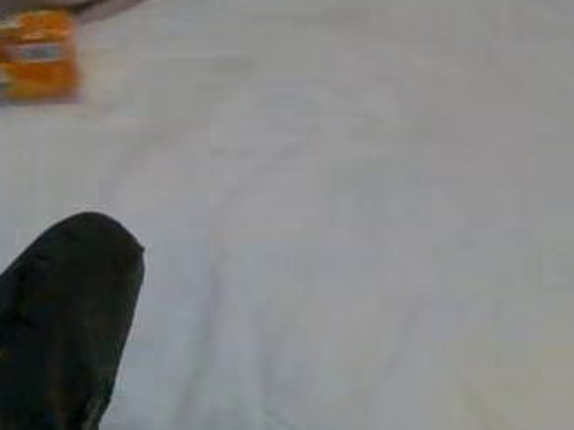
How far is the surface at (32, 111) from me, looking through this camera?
49.1 centimeters

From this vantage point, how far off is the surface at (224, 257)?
41.4 centimeters

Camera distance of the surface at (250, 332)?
38.2 centimeters

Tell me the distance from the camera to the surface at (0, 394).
6.6 centimeters

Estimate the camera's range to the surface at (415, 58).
62.4 centimeters

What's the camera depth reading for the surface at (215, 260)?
41.2 centimeters

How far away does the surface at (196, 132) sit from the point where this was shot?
49.7 centimeters

